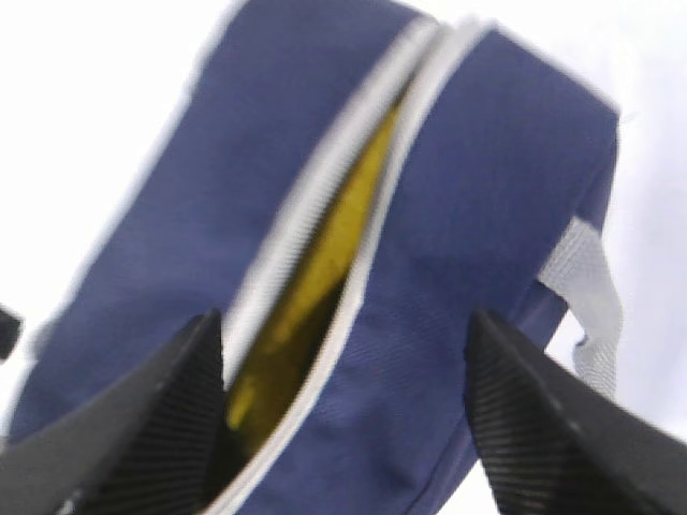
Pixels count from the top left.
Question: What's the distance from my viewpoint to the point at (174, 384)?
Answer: About 3.5 inches from the camera.

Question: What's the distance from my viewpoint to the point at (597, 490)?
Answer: About 2.6 inches from the camera.

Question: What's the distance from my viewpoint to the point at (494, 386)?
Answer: About 4.0 inches from the camera.

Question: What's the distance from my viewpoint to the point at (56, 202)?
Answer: About 15.8 inches from the camera.

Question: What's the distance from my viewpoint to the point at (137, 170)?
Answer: About 15.6 inches from the camera.

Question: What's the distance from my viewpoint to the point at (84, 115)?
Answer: About 16.0 inches from the camera.

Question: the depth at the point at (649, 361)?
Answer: Roughly 12.6 inches.

